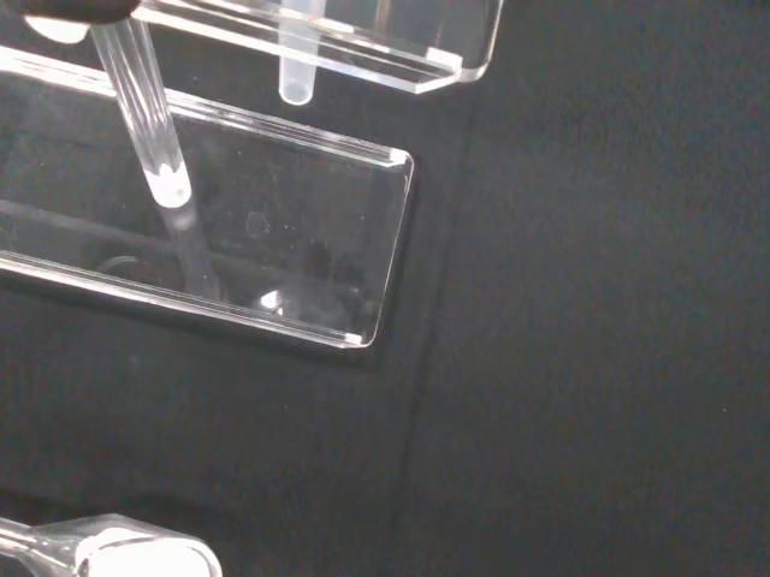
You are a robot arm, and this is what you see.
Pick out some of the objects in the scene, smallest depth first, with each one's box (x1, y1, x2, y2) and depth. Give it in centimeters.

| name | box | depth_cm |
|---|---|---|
| translucent plastic tube | [279, 0, 326, 106] | 20.4 |
| translucent plastic tube | [91, 18, 191, 208] | 21.8 |
| clear acrylic rack | [0, 0, 503, 349] | 32.0 |

